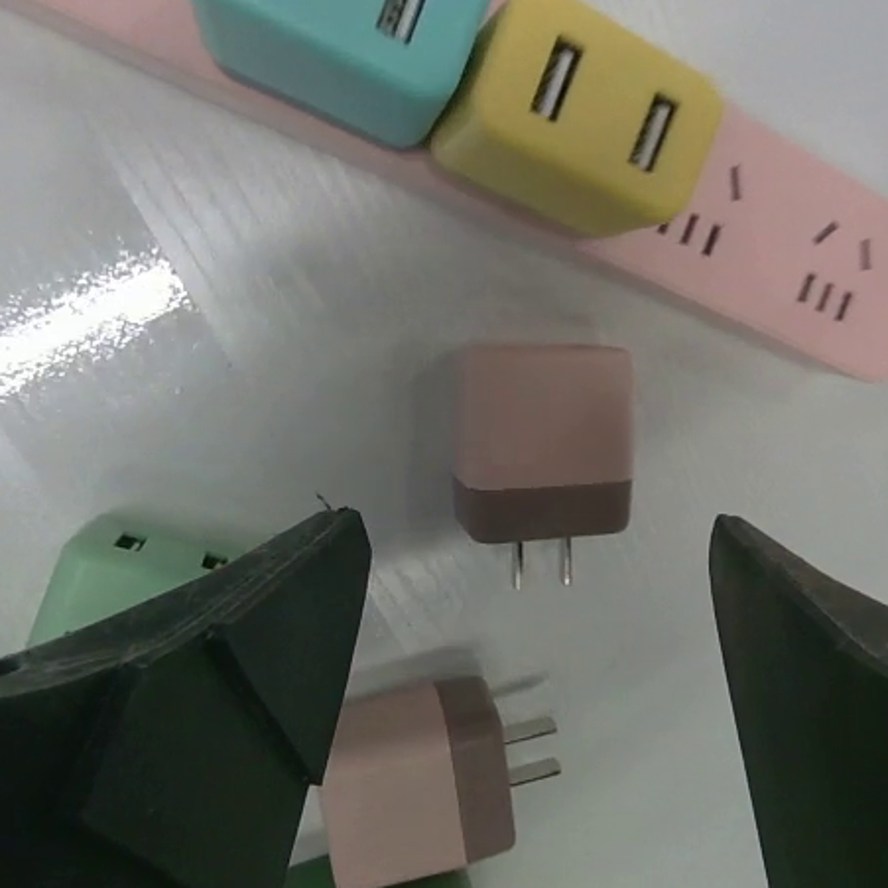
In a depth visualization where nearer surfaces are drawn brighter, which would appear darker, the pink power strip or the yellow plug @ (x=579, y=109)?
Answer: The pink power strip.
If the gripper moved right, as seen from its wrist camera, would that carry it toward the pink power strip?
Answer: Yes.
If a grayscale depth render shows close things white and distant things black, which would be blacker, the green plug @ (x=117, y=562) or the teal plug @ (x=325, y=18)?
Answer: The green plug.
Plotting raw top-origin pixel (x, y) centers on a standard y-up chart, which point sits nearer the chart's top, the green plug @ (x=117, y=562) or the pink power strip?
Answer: The green plug.
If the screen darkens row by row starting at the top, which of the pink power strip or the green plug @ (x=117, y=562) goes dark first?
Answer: The pink power strip.
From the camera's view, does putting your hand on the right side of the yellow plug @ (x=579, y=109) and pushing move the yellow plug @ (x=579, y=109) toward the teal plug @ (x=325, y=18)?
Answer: Yes.
